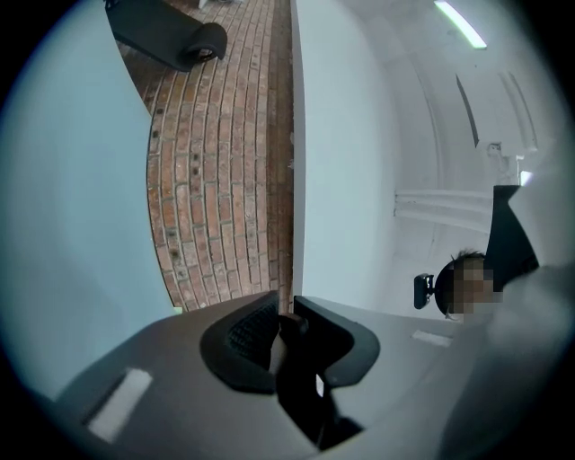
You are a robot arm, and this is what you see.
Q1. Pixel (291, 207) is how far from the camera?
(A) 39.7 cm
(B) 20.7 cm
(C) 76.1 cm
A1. (C) 76.1 cm

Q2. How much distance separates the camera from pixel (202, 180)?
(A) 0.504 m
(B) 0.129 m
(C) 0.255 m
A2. (A) 0.504 m

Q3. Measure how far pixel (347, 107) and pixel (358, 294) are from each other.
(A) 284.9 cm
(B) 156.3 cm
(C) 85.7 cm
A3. (B) 156.3 cm

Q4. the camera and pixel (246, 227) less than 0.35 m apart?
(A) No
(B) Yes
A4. (A) No

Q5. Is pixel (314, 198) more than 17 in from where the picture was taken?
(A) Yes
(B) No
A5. (A) Yes

